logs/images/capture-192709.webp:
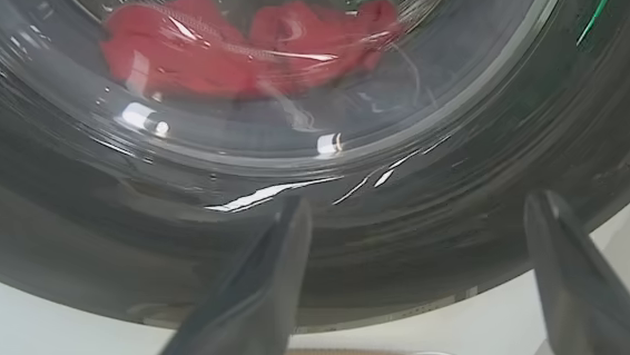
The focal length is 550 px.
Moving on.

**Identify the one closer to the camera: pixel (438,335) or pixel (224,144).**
Pixel (224,144) is closer to the camera.

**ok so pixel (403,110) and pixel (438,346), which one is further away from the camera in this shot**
Pixel (438,346), by depth.

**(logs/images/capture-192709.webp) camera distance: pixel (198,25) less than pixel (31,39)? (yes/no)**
no

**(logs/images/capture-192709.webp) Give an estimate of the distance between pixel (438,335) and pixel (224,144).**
Around 24.6 cm.

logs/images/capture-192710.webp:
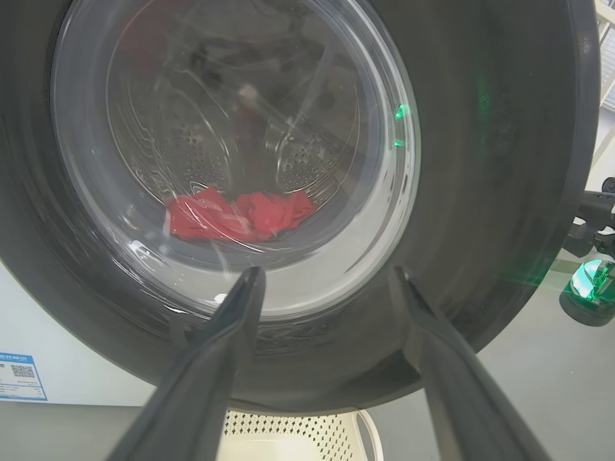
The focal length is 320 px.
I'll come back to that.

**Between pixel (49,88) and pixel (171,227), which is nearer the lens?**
Pretty sure it's pixel (49,88).

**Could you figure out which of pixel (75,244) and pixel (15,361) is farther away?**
That would be pixel (15,361).

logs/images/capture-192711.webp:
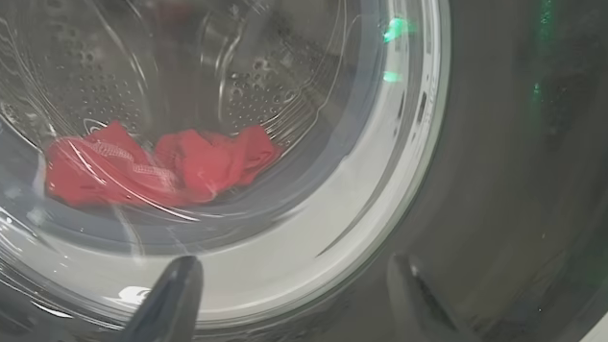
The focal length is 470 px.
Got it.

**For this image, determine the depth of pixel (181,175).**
38.7 cm.

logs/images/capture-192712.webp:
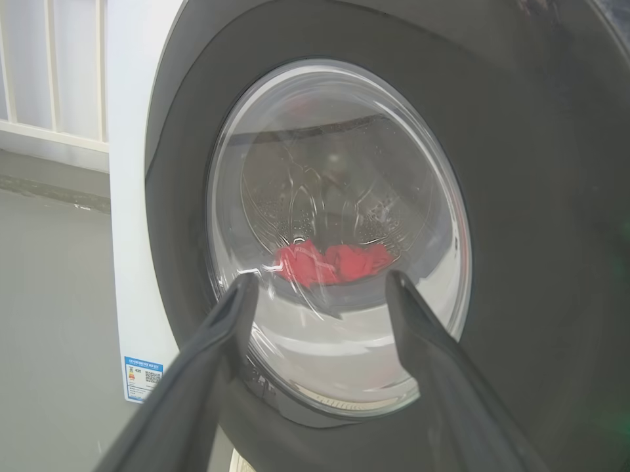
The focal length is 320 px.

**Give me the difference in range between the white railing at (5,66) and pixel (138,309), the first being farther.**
That's about 39.3 cm.

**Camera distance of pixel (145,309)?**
Looks like 49.3 cm.

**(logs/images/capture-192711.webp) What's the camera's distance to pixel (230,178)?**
It's about 39.1 cm away.

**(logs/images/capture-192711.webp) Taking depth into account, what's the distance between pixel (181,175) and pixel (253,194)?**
Roughly 6.3 cm.

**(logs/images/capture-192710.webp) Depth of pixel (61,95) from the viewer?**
Roughly 27.5 cm.

